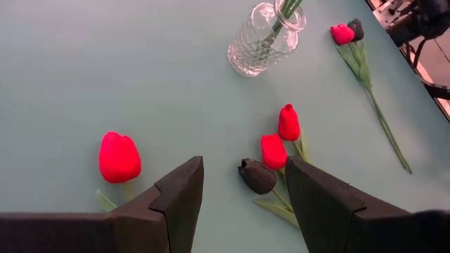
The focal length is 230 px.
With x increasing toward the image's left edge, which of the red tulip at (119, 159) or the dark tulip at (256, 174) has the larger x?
the red tulip
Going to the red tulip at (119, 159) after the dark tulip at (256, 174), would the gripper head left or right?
left
